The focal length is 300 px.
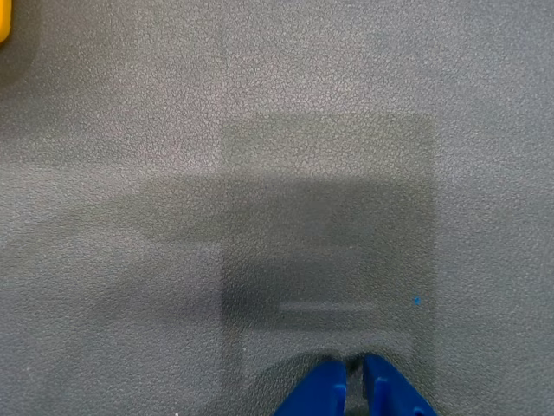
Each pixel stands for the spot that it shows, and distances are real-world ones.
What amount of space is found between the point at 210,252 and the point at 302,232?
3.2 centimetres

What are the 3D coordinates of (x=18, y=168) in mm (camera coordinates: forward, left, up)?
(107, 92, 16)

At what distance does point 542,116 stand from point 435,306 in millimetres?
75

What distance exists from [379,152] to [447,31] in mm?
48

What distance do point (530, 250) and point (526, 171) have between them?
0.027 m

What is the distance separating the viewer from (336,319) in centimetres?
10.2

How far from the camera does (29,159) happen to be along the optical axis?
0.352 ft

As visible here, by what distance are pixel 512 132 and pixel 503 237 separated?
0.036 metres

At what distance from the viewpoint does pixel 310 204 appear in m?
0.103

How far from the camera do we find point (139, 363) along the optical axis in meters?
0.104

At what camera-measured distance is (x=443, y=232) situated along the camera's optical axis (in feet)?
0.334

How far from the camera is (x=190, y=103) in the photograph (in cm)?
10.6

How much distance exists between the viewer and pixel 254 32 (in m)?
0.106

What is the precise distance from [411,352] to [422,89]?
8.9 centimetres

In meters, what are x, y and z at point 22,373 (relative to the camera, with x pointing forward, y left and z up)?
(0.105, 0.091, -0.058)

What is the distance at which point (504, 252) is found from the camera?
10.1cm

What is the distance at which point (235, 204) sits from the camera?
0.342 feet

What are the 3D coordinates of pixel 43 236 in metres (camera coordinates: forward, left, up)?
(0.106, 0.082, -0.008)
